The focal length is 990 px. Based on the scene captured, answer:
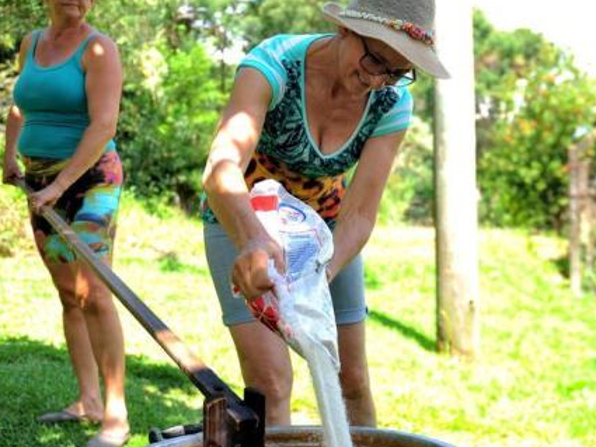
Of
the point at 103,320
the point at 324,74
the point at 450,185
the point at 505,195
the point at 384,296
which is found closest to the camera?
the point at 324,74

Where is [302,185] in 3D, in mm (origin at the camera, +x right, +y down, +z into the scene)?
(13, -119, 3106)

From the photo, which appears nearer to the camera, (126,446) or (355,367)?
(355,367)

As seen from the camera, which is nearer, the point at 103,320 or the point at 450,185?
the point at 103,320

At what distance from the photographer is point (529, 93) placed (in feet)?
55.6

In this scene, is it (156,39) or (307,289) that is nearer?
(307,289)

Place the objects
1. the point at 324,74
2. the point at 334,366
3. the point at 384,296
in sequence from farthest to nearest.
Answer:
the point at 384,296 → the point at 324,74 → the point at 334,366

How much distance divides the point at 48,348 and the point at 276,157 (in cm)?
352

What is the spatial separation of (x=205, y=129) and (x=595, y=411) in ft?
40.6

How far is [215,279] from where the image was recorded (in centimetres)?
309

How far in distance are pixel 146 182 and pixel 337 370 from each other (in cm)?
1406

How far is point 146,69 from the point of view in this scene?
1638 centimetres

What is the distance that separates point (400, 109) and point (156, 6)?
48.9 feet

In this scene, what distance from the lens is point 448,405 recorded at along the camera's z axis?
6.18 metres

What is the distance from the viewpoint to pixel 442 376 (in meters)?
7.13

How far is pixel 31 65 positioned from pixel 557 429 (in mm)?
3685

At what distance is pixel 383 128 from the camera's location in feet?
9.90

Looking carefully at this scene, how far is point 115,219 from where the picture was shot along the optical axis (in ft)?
14.0

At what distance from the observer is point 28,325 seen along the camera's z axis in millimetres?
6572

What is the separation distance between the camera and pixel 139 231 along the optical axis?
491 inches

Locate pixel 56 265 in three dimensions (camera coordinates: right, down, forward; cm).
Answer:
(-103, 18, 419)

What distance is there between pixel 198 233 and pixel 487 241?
484 centimetres

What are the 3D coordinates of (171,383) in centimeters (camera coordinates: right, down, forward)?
(-76, 96, 591)
